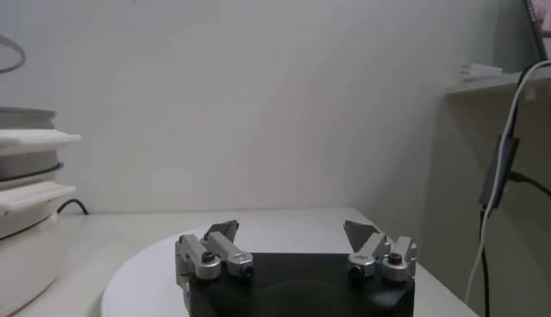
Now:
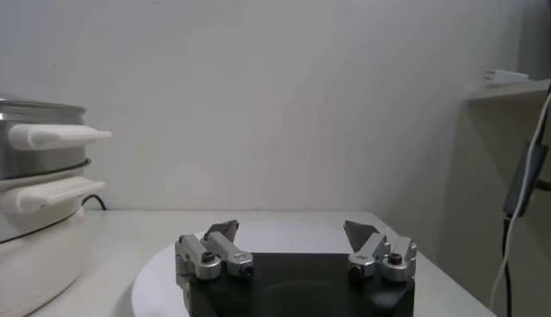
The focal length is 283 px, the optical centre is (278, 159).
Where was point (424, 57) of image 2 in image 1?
[402, 53]
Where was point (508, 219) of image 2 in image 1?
[483, 210]
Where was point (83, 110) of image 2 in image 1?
[53, 114]
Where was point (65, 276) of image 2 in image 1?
[37, 283]
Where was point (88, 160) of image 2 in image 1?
[60, 164]
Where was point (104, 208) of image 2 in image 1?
[85, 213]
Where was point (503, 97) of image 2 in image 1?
[478, 92]
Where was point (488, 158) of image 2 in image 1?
[467, 152]
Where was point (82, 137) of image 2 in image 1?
[49, 141]
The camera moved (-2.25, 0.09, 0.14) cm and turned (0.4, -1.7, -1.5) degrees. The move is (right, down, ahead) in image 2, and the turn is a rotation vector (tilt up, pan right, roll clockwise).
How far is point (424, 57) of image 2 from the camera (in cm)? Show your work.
In image 1: (402, 53)
Lens distortion: small
With the camera's turn undone = (402, 53) rotated by (-0.4, 1.7, 1.5) degrees = (415, 57)
Parallax in x = 415 - 424 = -9 px, too small to triangulate
Depth ≈ 66.1 cm
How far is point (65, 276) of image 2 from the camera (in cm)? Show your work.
In image 1: (37, 283)
Lens distortion: small
With the camera's turn undone = (37, 283) rotated by (-0.4, 1.7, 1.5) degrees = (47, 276)
Parallax in x = 47 - 65 = -18 px
Pixels from centre = 47 - 278 = -231 px
Depth = (focal length · move right - pixels from centre · move ahead) / parallax = (283 · (-2.25) - (-231) · 0.14) / (-18) = (-636.75 - (-32.34)) / (-18) = -604.41 / (-18) = 33.6 cm
